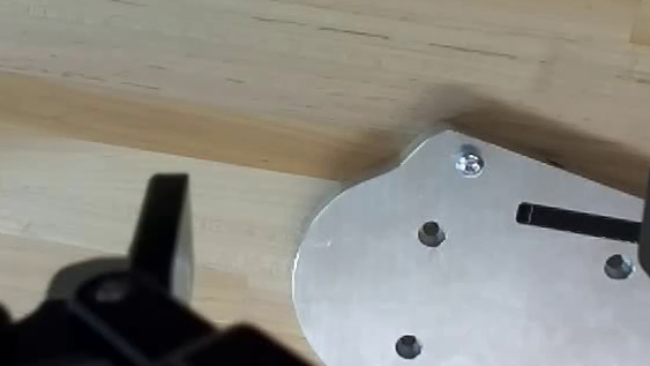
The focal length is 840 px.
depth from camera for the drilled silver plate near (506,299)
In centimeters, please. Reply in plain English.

Approximately 48.2cm.

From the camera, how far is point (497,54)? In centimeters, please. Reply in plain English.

The depth is 45.6cm.

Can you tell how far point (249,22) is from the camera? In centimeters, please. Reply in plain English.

That's 45.6cm.

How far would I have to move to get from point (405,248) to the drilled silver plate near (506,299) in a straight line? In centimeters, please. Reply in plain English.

approx 6.2cm

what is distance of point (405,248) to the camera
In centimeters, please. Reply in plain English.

Roughly 47.5cm from the viewpoint.

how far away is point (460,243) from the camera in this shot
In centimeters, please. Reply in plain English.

Close to 47.2cm.

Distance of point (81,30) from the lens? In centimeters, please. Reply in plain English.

Approximately 46.2cm.

